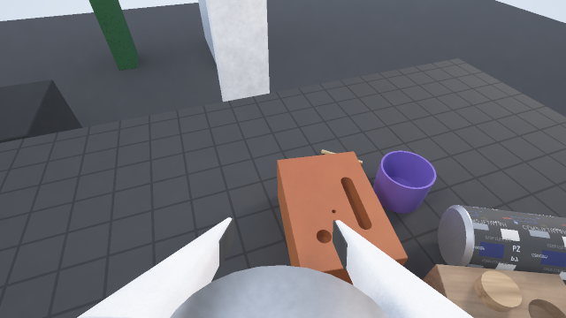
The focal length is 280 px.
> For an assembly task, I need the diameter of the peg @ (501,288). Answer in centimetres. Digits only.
2.9
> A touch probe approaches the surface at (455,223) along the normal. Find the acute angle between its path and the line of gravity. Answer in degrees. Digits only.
90
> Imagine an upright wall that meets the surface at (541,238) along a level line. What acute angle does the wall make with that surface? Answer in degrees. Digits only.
72
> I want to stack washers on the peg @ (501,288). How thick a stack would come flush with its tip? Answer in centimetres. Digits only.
1.2
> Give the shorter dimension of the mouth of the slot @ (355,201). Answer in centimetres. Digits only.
1.3
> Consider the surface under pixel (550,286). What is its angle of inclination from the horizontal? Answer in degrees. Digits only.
0
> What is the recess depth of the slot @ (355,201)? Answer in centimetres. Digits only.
1.8
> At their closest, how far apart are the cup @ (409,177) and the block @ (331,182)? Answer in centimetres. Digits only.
3.2
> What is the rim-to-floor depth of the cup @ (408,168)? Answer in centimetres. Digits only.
4.6
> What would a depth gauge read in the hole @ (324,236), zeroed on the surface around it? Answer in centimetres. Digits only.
1.1
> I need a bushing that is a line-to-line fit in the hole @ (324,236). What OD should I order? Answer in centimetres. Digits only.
1.4
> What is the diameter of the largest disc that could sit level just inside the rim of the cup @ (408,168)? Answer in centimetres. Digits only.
5.9
